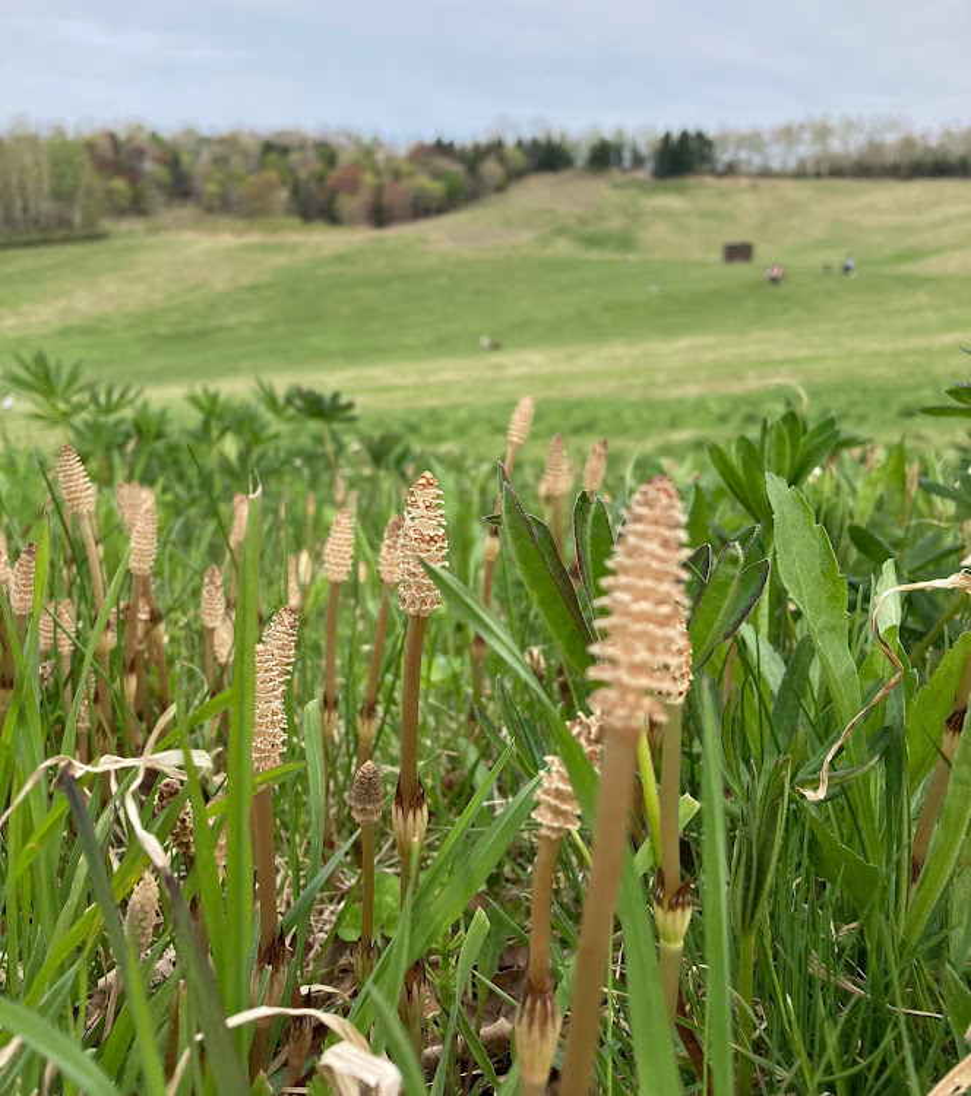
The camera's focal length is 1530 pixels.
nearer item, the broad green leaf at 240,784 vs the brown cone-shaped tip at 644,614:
brown cone-shaped tip
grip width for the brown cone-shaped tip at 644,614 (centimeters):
1.1
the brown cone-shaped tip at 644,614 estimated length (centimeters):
3.4
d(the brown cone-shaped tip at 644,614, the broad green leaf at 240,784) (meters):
0.092
